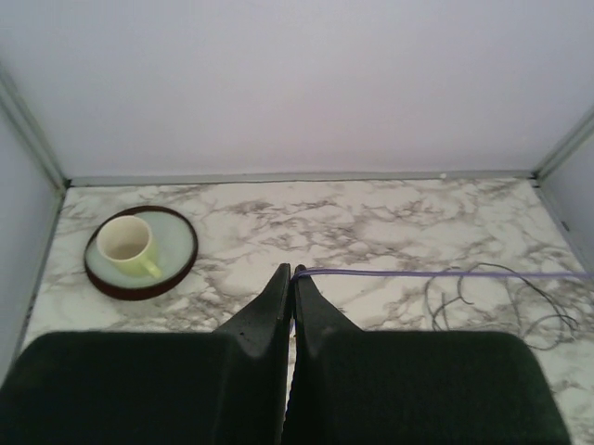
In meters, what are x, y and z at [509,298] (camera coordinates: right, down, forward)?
(0.433, 0.153, 0.735)

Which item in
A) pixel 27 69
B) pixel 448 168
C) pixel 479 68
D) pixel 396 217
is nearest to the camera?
pixel 27 69

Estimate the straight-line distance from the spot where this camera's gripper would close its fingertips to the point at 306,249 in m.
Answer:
0.599

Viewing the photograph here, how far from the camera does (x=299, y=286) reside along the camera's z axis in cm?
11.7

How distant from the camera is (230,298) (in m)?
0.671

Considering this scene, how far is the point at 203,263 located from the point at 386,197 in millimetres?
441

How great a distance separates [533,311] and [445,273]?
0.187 meters

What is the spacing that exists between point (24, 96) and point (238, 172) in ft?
1.393

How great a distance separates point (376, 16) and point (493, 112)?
379mm

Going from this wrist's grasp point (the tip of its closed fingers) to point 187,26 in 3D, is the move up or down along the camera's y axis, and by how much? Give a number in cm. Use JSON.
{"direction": "up", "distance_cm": 33.2}

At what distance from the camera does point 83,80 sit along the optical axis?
2.058ft

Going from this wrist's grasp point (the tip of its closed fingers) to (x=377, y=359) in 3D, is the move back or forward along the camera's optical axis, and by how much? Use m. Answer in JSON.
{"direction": "back", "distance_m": 0.117}

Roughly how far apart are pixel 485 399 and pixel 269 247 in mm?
716

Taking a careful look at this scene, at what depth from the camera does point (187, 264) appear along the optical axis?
2.204ft

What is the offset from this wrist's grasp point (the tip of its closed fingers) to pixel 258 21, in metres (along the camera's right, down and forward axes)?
(-0.055, -0.343, 0.431)

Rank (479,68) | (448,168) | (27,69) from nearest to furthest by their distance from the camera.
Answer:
1. (27,69)
2. (479,68)
3. (448,168)

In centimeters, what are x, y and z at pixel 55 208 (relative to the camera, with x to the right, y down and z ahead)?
(-50.0, -3.2, 74.5)

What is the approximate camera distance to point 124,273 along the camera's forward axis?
2.113 ft

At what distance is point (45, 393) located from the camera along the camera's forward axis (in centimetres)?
3.0

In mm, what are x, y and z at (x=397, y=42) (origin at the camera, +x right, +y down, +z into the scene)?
(178, -321, 637)

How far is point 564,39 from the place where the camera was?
67.0 cm

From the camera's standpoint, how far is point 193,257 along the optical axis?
0.683 meters

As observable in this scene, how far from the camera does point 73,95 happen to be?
64.8 centimetres

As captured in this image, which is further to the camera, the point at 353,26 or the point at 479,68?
the point at 479,68

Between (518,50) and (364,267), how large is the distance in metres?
0.505

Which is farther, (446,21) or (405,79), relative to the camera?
(405,79)

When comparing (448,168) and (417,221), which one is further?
(448,168)
